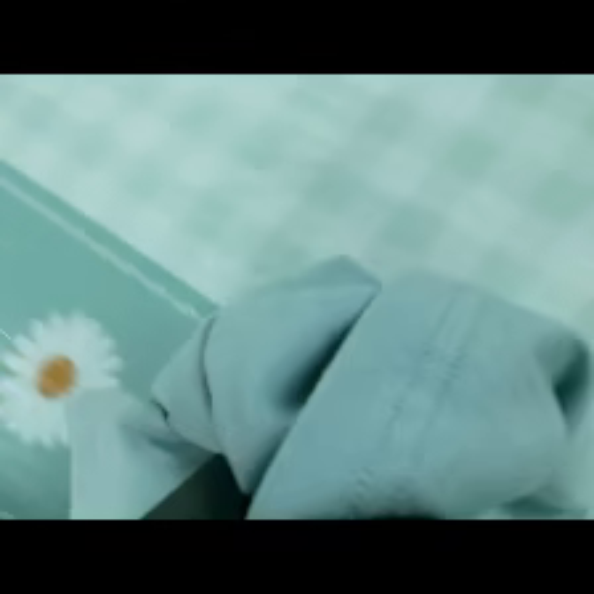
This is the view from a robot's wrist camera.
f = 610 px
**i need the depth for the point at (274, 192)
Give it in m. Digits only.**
0.501

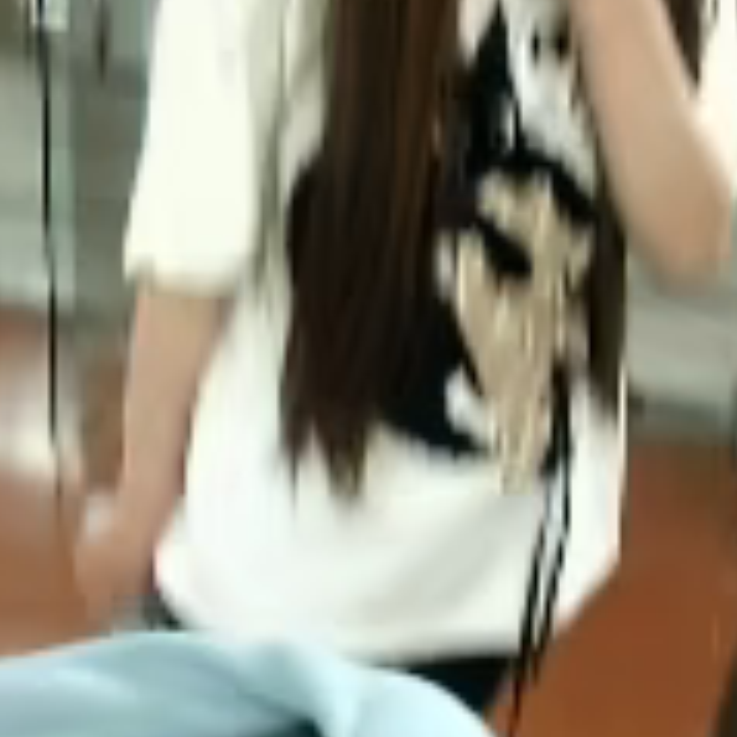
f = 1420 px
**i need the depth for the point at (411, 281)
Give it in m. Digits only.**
0.933

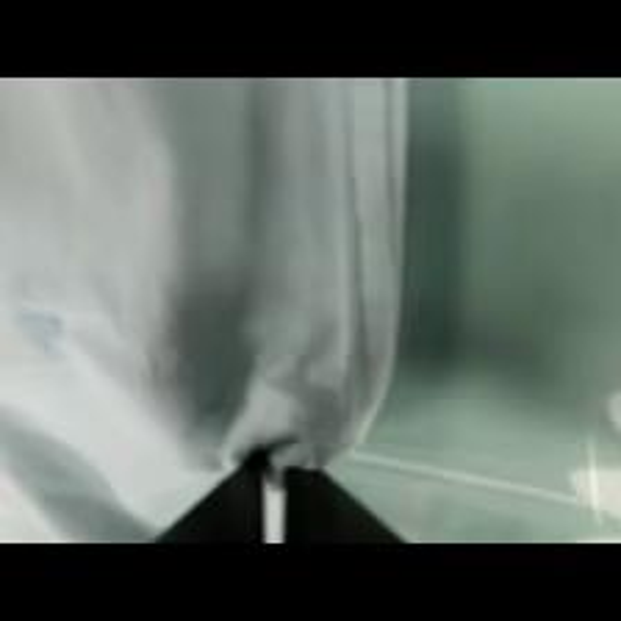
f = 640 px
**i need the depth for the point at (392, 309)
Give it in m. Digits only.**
0.134

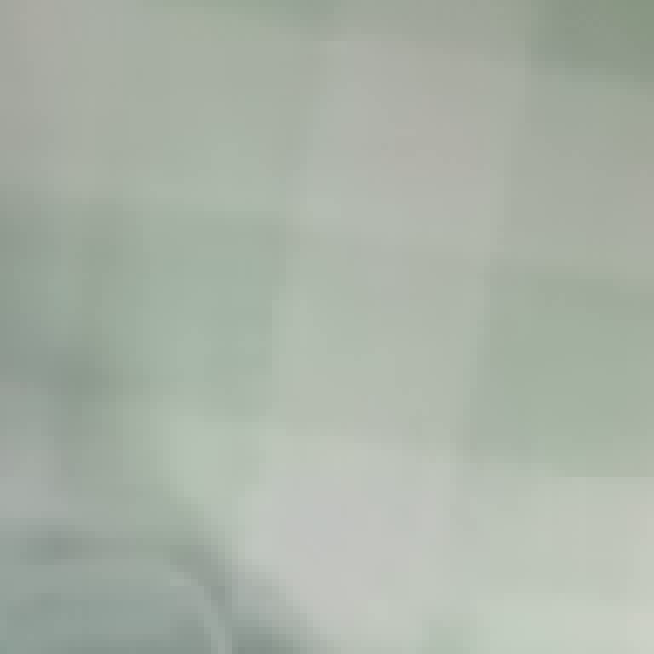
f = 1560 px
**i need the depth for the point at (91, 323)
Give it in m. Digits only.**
0.295

